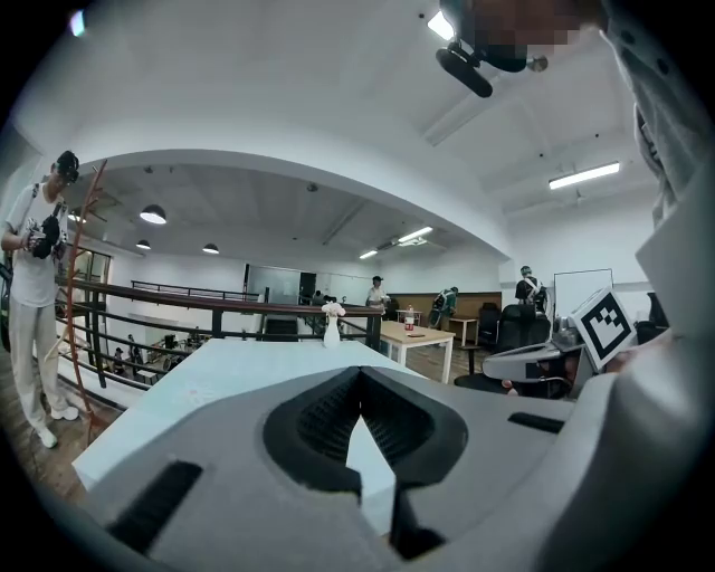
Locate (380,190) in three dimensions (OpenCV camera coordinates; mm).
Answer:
(229, -933, 1519)

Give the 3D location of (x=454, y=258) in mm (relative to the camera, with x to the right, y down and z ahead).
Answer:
(3017, -840, 4802)

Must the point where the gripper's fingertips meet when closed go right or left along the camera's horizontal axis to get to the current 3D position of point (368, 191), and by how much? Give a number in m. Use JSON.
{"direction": "right", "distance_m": 0.102}

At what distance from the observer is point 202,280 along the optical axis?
458.2cm

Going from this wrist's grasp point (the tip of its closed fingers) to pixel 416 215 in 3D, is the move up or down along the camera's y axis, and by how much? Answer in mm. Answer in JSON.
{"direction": "up", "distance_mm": 920}

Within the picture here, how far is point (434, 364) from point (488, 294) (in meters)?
2.551

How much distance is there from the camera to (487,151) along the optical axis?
6.400ft

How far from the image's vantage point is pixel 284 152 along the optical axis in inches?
44.57

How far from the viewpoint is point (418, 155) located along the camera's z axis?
73.98 inches

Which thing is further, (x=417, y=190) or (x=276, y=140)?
(x=417, y=190)

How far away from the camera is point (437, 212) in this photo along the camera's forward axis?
1.860 meters

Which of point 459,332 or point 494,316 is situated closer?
point 494,316

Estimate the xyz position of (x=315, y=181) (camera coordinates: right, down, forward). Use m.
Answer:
(-0.386, -0.974, 1.410)

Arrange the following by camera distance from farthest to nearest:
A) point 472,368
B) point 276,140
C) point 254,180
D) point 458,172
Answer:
point 254,180, point 458,172, point 472,368, point 276,140

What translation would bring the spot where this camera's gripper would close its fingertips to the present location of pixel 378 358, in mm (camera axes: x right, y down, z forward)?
(111, 358, 798)

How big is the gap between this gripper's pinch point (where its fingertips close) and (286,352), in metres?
0.901

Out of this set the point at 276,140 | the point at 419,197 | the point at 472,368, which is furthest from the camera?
the point at 419,197

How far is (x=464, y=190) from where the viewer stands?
230.6 cm

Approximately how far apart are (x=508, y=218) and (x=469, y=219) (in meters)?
2.448

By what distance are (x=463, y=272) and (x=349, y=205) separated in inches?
147.92

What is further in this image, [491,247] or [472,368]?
[491,247]

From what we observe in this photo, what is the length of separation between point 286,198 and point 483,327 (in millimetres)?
5989

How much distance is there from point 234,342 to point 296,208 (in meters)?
4.464

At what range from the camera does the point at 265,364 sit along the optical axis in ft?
2.152

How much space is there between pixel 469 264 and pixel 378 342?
14.235 feet

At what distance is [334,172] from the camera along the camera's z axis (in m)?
1.312

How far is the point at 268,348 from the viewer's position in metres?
0.883
